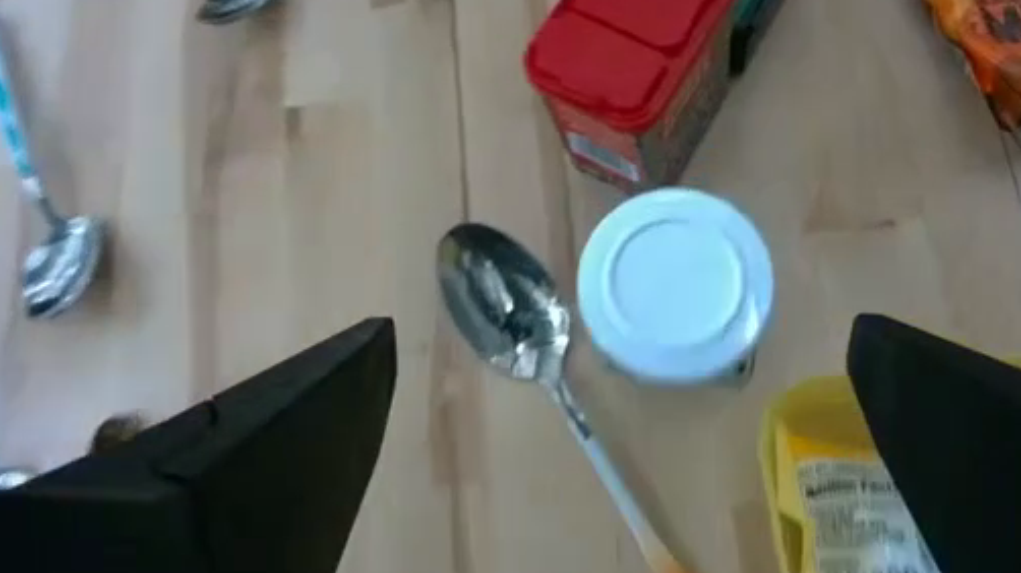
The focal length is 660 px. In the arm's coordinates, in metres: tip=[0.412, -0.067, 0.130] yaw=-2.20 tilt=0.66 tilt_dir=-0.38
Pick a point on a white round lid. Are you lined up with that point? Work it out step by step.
White round lid: at (674, 269)
Where the gripper would land if lowered straight down: (644, 362)
Offset right in the image ≈ 0.007 m
Offset up in the image ≈ 0.021 m
Image right, in the arm's axes = (cos(yaw), sin(yaw)) = (cos(-2.20), sin(-2.20)) = (-0.589, -0.808)
Image up, in the arm's axes = (-sin(yaw), cos(yaw)) = (0.808, -0.589)
Move = offset right · image right + offset up · image up = 0.007 · (-0.589, -0.808) + 0.021 · (0.808, -0.589) = (0.013, -0.018) m
Goal = tip + move = (0.412, -0.067) + (0.013, -0.018) = (0.425, -0.085) m
Length of the move = √(0.013² + (-0.018)²) = 0.022 m
Lined up (within 0.02 m)? 0.022 ≥ 0.02, so no
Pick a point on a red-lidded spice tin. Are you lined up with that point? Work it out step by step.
Red-lidded spice tin: at (625, 61)
Where the gripper would land if lowered straight down: (644, 362)
Offset right in the image ≈ -0.005 m
Offset up in the image ≈ 0.089 m
Image right, in the arm's axes = (cos(yaw), sin(yaw)) = (cos(-2.20), sin(-2.20)) = (-0.589, -0.808)
Image up, in the arm's axes = (-sin(yaw), cos(yaw)) = (0.808, -0.589)
Move = offset right · image right + offset up · image up = -0.005 · (-0.589, -0.808) + 0.089 · (0.808, -0.589) = (0.075, -0.048) m
Goal = tip + move = (0.412, -0.067) + (0.075, -0.048) = (0.487, -0.115) m
Length of the move = √(0.075² + (-0.048)²) = 0.089 m
Lined up (within 0.02 m)? 0.089 ≥ 0.02, so no
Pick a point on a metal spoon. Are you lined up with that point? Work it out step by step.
Metal spoon: at (499, 285)
Where the gripper would land if lowered straight down: (644, 362)
Offset right in the image ≈ -0.058 m
Offset up in the image ≈ 0.036 m
Image right, in the arm's axes = (cos(yaw), sin(yaw)) = (cos(-2.20), sin(-2.20)) = (-0.589, -0.808)
Image up, in the arm's axes = (-sin(yaw), cos(yaw)) = (0.808, -0.589)
Move = offset right · image right + offset up · image up = -0.058 · (-0.589, -0.808) + 0.036 · (0.808, -0.589) = (0.063, 0.026) m
Goal = tip + move = (0.412, -0.067) + (0.063, 0.026) = (0.475, -0.041) m
Length of the move = √(0.063² + 0.026²) = 0.068 m
Lined up (within 0.02 m)? 0.068 ≥ 0.02, so no
